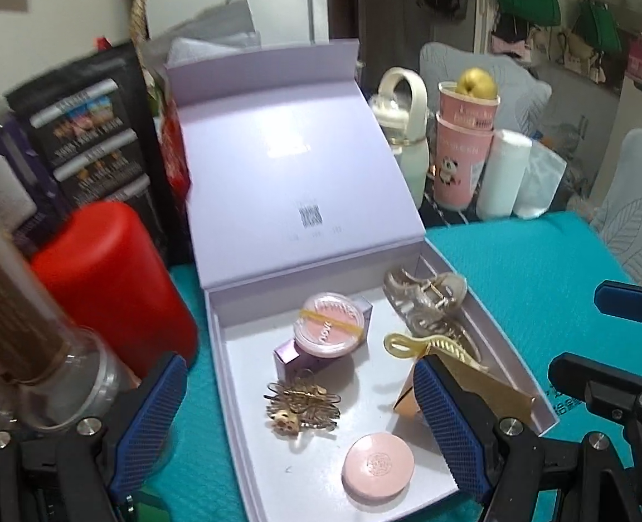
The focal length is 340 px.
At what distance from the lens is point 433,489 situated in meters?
0.209

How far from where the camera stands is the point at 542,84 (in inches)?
18.88

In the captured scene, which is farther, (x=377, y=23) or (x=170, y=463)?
(x=377, y=23)

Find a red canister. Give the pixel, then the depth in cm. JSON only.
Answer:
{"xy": [115, 288], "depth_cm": 20.1}

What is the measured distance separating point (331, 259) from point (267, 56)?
9.37 inches

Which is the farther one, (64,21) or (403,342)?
(64,21)

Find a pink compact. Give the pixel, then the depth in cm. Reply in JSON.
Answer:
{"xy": [379, 467], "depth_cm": 20.6}

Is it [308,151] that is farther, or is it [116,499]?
[308,151]

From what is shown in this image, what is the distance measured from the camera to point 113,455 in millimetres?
61

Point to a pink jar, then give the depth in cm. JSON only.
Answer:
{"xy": [332, 324], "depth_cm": 25.2}

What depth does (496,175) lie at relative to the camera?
0.429 m

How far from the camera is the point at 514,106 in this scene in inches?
21.79

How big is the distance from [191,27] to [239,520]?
0.625m

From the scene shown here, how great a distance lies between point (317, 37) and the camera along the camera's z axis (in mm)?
839

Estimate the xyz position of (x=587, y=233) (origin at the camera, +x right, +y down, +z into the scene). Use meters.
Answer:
(0.429, -0.044, 0.424)

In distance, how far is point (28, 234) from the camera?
0.588 ft

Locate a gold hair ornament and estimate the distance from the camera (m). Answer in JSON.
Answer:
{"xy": [301, 402], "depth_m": 0.252}

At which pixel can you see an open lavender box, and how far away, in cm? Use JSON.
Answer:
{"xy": [298, 494], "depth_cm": 20.9}

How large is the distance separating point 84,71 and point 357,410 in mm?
381

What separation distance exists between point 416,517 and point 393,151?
0.368m

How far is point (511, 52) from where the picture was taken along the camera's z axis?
1.398 meters

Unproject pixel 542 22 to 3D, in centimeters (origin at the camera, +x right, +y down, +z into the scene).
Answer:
(124.5, -129.6, 122.9)
